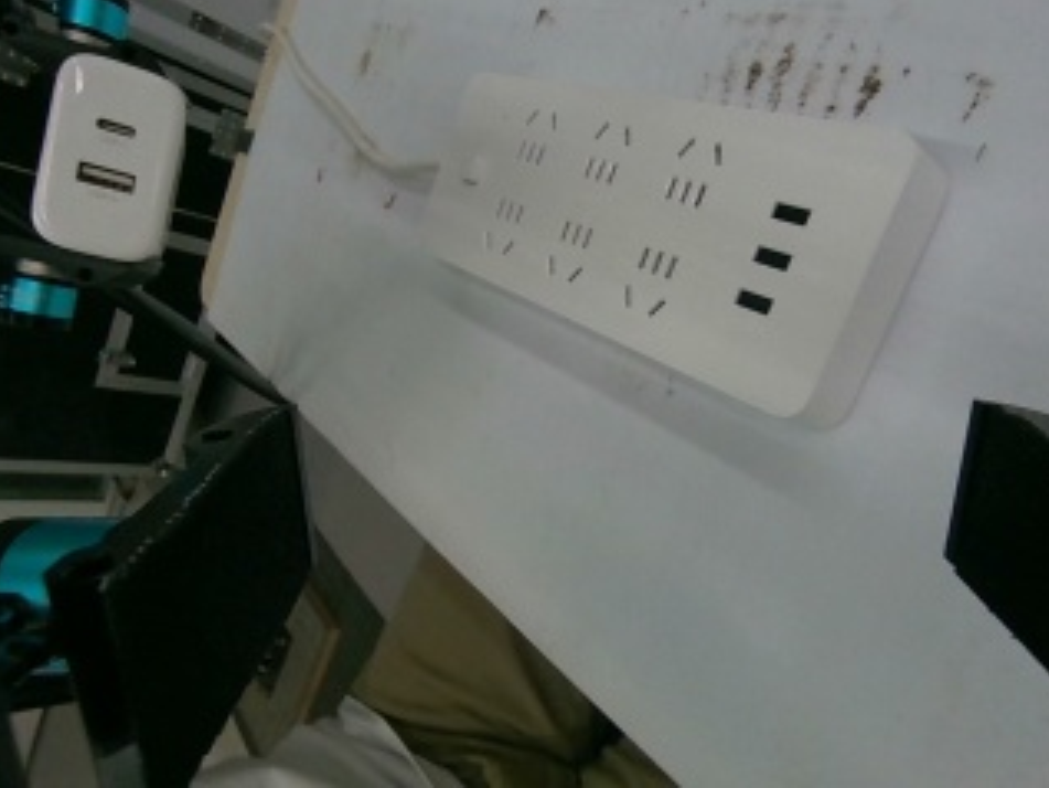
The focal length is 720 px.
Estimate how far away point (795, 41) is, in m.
0.253
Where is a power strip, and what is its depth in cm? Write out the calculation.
Location: (709, 230)
Opposite edges: (617, 340), (724, 108)
Apparent size = sqrt((724 - 617)**2 + (340 - 108)**2) = 255 px
Real size ~ 8.4 cm
Distance from the camera = focal length * real size / apparent size = 720 * 8.4 / 255 = 23.7 cm
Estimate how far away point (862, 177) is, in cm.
20.1
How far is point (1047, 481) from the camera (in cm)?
8.2
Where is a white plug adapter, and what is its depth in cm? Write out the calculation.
Location: (117, 127)
Opposite edges: (92, 252), (129, 67)
Apparent size = sqrt((129 - 92)**2 + (252 - 67)**2) = 189 px
Real size ~ 4.5 cm
Distance from the camera = focal length * real size / apparent size = 720 * 4.5 / 189 = 17.1 cm
